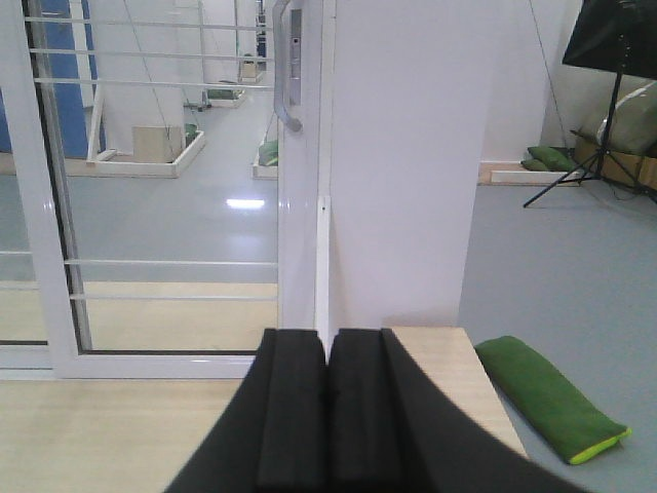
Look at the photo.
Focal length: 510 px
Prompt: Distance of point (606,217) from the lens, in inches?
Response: 118 inches

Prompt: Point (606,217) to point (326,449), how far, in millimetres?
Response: 3337 millimetres

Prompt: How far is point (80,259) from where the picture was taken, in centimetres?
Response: 137 centimetres

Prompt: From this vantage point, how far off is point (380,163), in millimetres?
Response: 1306 millimetres

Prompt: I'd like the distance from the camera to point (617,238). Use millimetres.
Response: 2687 millimetres

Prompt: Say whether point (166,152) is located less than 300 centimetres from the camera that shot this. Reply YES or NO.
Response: YES

